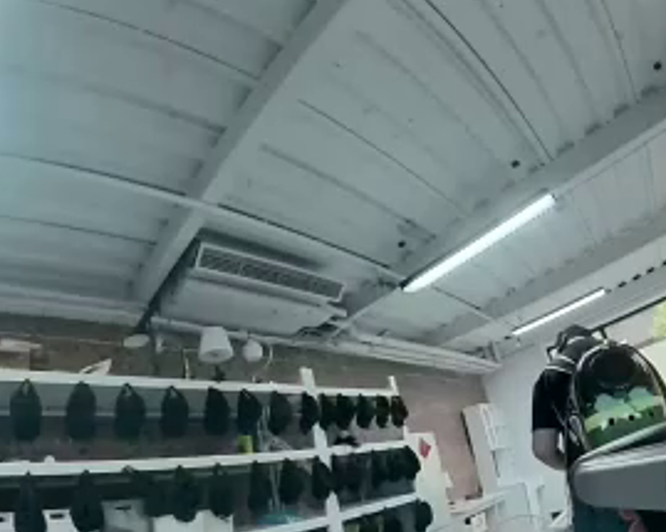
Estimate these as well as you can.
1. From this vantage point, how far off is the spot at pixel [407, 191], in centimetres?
260 cm
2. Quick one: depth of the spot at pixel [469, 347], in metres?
5.46 m
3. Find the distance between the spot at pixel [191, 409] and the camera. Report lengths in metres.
1.89 m
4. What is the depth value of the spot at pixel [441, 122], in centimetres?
219 cm
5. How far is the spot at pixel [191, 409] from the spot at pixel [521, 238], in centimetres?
307 cm
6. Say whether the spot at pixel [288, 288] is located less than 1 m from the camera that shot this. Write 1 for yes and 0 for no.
0
